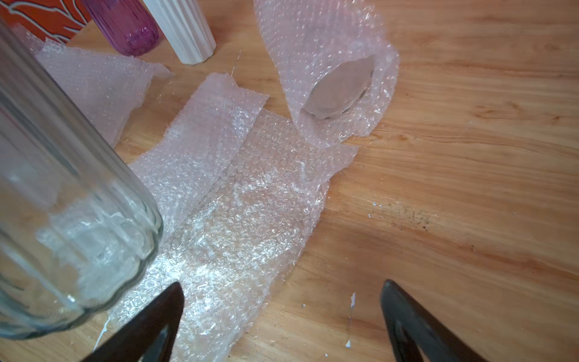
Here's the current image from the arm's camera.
- Guess how far point (356, 44) is from the lens.
- around 195 mm
- Where along the depth axis is point (219, 138), counting from the camera?
- around 303 mm
- how much deeper in the frame is point (357, 140) than point (353, 263)
- around 61 mm
- Under 300 mm from the camera, point (254, 235)? Answer yes or no.
- yes
- Range to point (358, 195)?
- around 236 mm
- Could you estimate how far point (372, 175) is from the camera?
- around 243 mm
